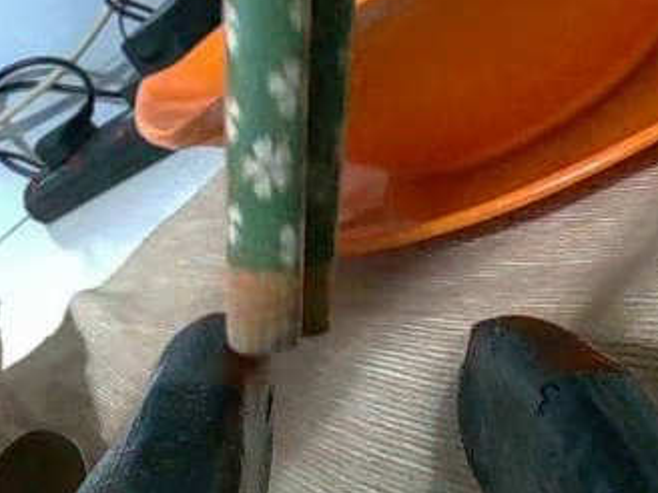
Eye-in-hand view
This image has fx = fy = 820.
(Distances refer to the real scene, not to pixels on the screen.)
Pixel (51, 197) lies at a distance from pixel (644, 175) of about 50 cm.
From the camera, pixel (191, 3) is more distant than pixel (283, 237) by 42 cm.
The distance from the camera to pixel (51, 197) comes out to 58 cm.
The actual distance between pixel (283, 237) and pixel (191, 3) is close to 45 cm.
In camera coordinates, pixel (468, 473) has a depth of 11 cm.
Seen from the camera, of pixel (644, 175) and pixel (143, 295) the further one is pixel (143, 295).
